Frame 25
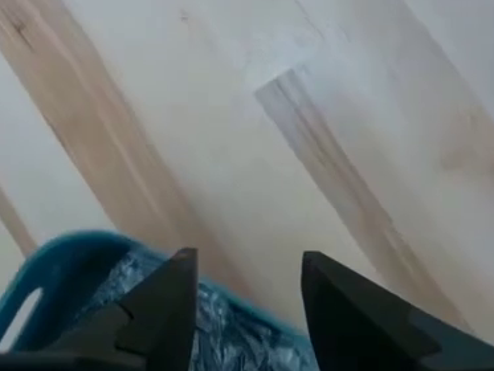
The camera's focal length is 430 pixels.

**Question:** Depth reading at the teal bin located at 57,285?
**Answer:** 6.6 in

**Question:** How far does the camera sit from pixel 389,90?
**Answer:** 8.4 in

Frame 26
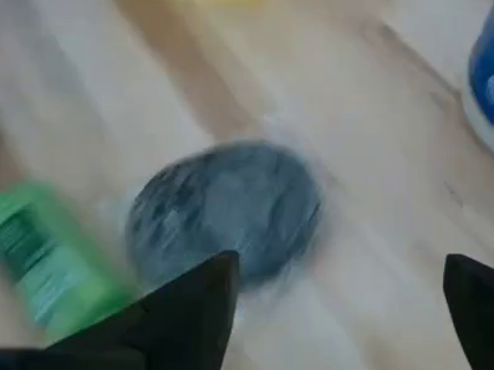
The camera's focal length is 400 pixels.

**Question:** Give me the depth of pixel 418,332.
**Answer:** 6.8 in

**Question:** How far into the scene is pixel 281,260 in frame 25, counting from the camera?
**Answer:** 8.0 in

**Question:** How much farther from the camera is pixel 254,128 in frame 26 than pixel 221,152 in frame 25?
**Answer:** 1.2 in

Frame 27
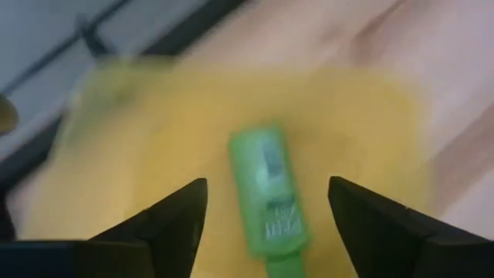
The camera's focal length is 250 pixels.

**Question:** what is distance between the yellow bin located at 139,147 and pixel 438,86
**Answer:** 9.3 in

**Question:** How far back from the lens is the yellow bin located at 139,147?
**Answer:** 8.2 in

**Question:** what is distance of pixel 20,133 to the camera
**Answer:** 9.1 in

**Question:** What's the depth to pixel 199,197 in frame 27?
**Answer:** 3.6 in

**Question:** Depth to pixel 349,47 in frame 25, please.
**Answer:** 8.4 in

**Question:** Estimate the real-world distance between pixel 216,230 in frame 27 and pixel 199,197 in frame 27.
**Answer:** 3.7 in

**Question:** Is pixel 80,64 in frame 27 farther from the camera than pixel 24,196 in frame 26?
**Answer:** Yes

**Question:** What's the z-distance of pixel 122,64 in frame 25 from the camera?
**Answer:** 8.1 in

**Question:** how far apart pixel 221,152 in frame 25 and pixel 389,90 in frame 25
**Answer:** 3.4 in

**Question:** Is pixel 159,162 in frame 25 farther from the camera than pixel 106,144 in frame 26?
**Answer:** No

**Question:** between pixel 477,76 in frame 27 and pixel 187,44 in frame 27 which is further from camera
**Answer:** Pixel 187,44 in frame 27

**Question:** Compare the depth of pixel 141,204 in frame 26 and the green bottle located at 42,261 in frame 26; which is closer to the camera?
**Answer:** The green bottle located at 42,261 in frame 26

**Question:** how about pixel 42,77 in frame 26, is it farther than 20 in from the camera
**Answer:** No

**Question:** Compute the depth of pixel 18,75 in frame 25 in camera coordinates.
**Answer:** 7.9 in

